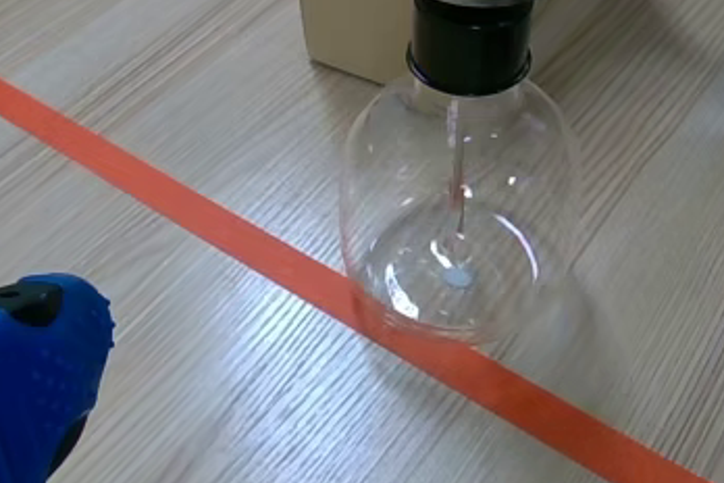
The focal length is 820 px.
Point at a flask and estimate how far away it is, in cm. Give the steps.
Pixel: (458, 175)
Edges: (352, 125), (564, 125)
Size in the image = 564 - 352 = 212 px
True size: about 7.8 cm
Depth = focal length * true size / size in the image = 820 * 7.8 / 212 = 30.2 cm
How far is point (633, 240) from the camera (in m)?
0.36
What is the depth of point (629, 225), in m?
0.37
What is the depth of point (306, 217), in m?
0.38
